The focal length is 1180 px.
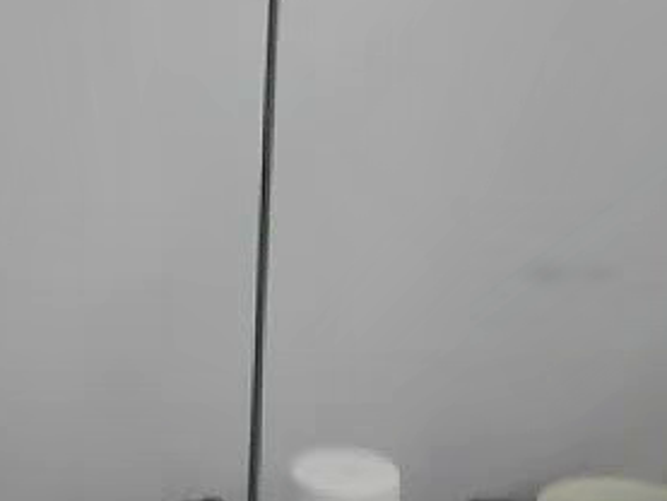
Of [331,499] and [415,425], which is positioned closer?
[331,499]

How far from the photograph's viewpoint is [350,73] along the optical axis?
0.48 m

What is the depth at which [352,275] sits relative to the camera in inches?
19.51

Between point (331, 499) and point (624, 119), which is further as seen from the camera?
point (624, 119)

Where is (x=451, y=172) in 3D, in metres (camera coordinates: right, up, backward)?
(0.050, 0.033, -0.499)

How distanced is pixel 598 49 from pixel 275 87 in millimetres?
142

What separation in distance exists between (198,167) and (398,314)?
108 mm

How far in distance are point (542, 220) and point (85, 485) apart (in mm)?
224

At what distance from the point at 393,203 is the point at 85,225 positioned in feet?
0.42

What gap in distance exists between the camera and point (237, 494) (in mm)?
501

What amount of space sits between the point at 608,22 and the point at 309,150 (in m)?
0.14

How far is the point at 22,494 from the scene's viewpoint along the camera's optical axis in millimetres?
476

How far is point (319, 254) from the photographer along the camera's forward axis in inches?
19.24

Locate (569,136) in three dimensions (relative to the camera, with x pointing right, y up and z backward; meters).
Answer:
(0.101, 0.049, -0.512)

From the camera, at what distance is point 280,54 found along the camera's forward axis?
46.5 centimetres

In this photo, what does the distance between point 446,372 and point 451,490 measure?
0.06 metres

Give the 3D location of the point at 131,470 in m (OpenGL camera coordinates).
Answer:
(-0.084, -0.091, -0.487)

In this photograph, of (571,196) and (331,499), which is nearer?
(331,499)

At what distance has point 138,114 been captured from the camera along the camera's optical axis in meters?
0.46

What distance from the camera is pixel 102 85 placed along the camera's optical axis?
0.45m

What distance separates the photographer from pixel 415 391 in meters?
0.52
